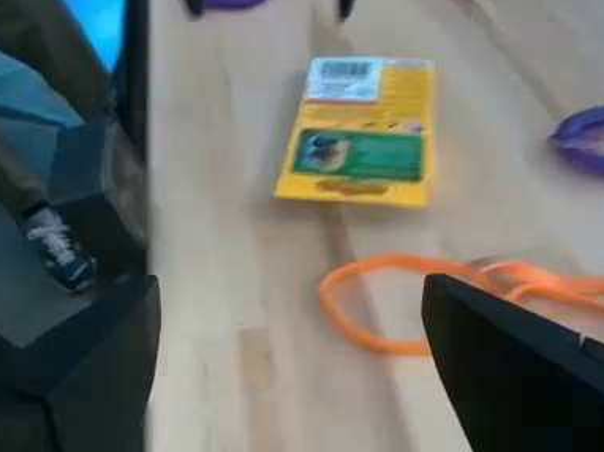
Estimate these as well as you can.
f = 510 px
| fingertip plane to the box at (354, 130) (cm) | 17 |
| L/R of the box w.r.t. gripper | right |
